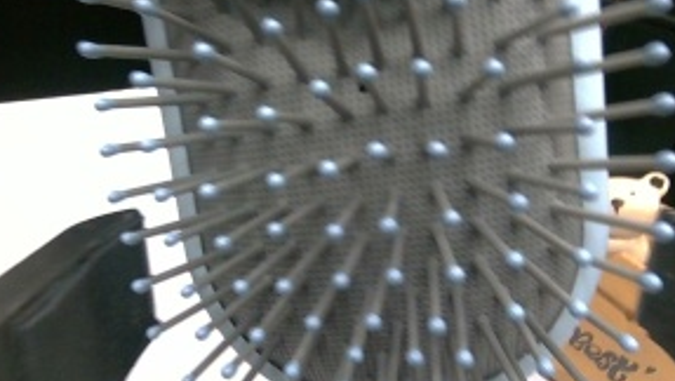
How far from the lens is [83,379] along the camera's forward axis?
69 mm

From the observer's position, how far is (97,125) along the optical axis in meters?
0.392

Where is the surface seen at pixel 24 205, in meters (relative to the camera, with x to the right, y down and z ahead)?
(-0.179, 0.009, 0.296)

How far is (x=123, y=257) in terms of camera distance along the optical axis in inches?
3.09

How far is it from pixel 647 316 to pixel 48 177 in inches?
13.20

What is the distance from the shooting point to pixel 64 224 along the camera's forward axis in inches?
11.30

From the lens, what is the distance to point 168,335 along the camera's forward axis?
23.0 cm

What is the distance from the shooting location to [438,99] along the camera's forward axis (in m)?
0.092

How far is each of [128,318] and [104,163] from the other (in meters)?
0.296

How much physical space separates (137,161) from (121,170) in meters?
0.017

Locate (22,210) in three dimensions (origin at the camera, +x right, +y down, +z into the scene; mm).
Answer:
(-178, 12, 292)

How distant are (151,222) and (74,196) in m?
0.053

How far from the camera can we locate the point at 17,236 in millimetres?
273

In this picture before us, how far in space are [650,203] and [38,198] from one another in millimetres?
317

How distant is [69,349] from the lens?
6.6 cm

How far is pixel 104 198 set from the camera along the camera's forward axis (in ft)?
1.033

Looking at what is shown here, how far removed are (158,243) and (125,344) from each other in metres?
0.214

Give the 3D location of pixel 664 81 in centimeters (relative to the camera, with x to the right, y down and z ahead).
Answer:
(97.1, -32.4, 149.6)
